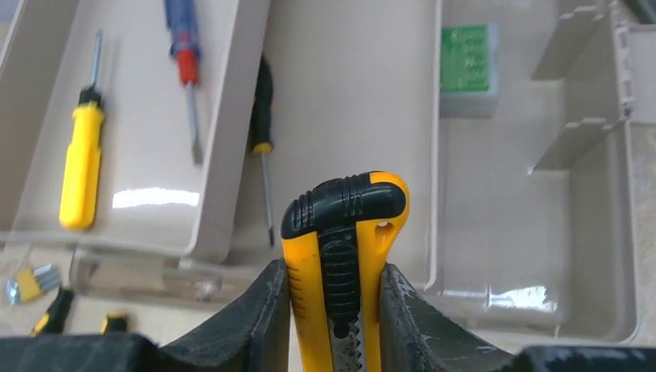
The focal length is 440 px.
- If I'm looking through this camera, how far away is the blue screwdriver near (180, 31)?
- About 30.2 centimeters.
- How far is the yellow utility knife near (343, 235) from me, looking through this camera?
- About 11.9 centimeters.
